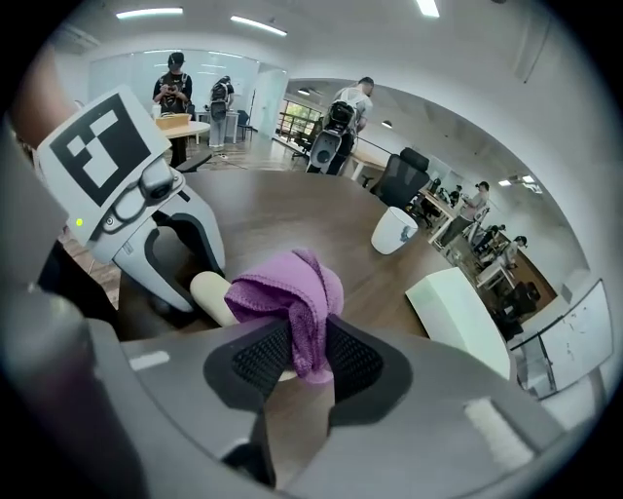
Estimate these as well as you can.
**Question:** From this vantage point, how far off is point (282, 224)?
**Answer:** 28.7cm

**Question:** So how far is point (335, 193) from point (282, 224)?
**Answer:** 28.3cm

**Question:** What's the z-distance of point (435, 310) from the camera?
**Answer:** 19.1cm

